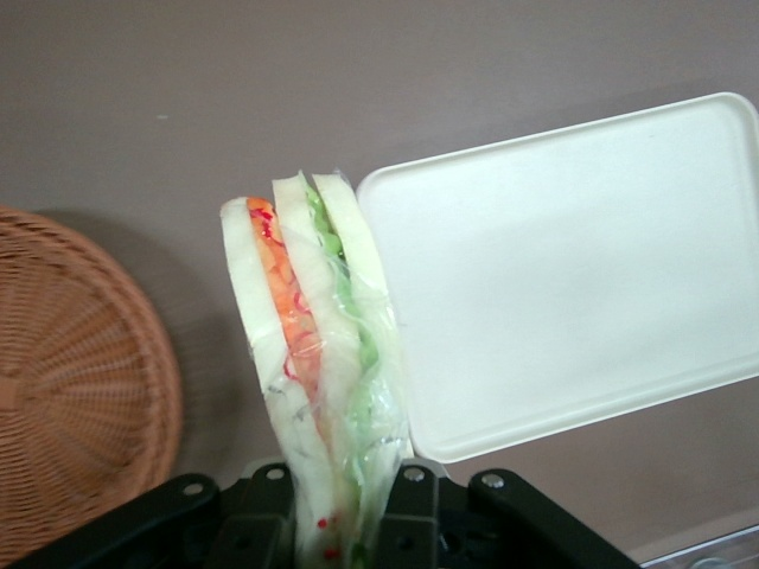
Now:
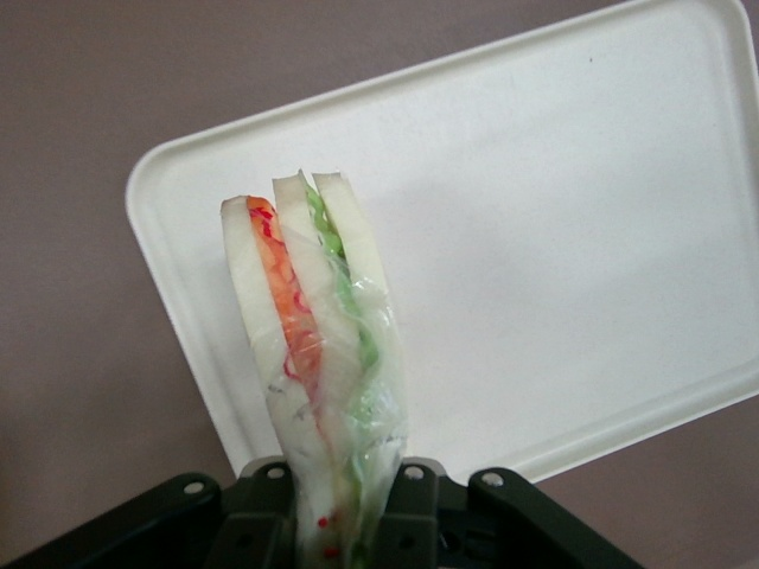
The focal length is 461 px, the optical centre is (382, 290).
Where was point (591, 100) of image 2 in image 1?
[651, 161]
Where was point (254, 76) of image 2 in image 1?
[437, 129]
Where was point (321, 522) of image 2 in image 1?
moved
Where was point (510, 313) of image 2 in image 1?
[588, 299]
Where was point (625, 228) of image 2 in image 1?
[670, 248]
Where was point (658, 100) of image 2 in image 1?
[696, 164]
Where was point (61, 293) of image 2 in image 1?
hidden
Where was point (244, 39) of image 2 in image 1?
[434, 106]
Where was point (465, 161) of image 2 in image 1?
[566, 194]
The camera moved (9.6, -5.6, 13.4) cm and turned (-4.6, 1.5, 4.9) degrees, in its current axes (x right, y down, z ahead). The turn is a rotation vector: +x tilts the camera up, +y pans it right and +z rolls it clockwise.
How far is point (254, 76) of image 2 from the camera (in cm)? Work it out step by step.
Same point in image 1: (437, 129)
Lens distortion: small
With the camera's turn undone = (437, 129) rotated by (4.6, -1.5, -4.9) degrees = (410, 83)
Shift in x = 410 - 254 = 156 px
Pixels from centre = 410 - 382 = 28 px
Depth = (focal length × move right - pixels from centre × move ahead) / shift = (461 × 9.6 - 28 × 13.4) / 156 = (4425.6 - 375.2) / 156 = 4050.4 / 156 = 26.0 cm
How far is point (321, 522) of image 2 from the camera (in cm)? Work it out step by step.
Same point in image 1: it moved, so can't triangulate
Depth by eye ≈ 11.3 cm
